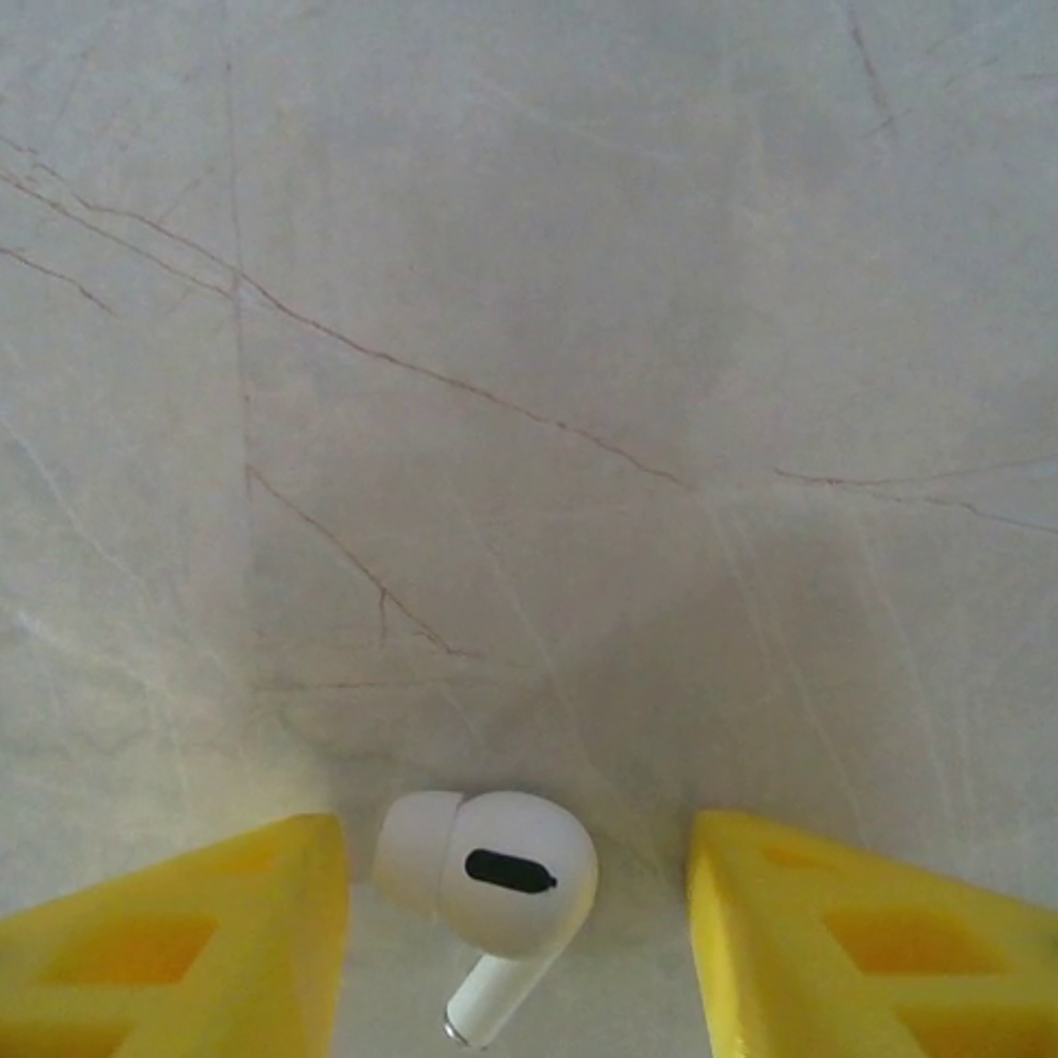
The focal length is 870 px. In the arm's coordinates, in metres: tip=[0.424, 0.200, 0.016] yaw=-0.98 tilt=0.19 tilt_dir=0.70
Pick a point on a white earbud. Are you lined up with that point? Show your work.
White earbud: pixel (505, 871)
Spot straight below the gripper: (512, 858)
Offset right in the image ≈ 0.000 m
Offset up in the image ≈ 0.005 m
Image right, in the arm's axes = (cos(yaw), sin(yaw)) = (cos(-0.98), sin(-0.98)) = (0.557, -0.830)
Image up, in the arm's axes = (-sin(yaw), cos(yaw)) = (0.830, 0.557)
Move = offset right × image right + offset up × image up = 0.000 × (0.557, -0.830) + 0.005 × (0.830, 0.557) = (0.004, 0.003) m
Target = tip + move = (0.424, 0.200) + (0.004, 0.003) = (0.428, 0.203) m
Distance to move = √(0.004² + 0.003²) = 0.005 m
Lined up (within 0.02 m)? 0.005 < 0.02, so yes
